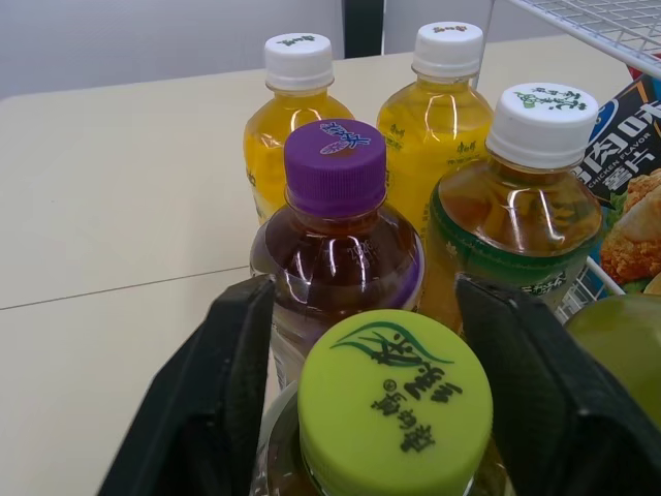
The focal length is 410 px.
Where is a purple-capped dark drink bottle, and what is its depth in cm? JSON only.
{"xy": [343, 255], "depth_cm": 12.3}
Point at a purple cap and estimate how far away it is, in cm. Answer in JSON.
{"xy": [334, 155], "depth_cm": 10.9}
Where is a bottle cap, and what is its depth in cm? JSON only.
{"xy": [396, 393], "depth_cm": 6.9}
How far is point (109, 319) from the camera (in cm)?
26.5
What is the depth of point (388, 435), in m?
0.06
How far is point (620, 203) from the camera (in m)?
0.22
